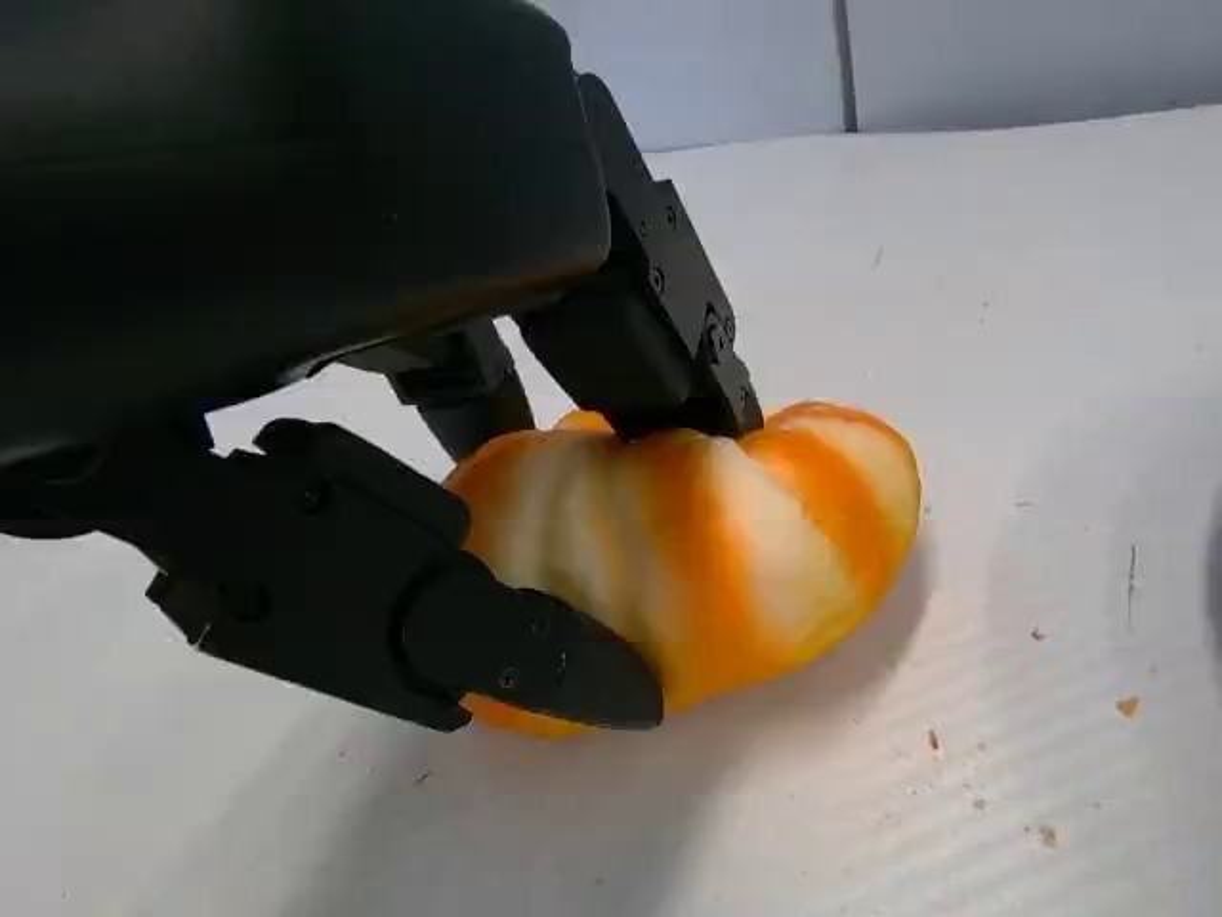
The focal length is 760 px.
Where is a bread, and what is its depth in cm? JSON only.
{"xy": [747, 553], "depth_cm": 13.4}
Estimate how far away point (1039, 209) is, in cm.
31.3
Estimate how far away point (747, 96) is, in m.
0.480
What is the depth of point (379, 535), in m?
0.090
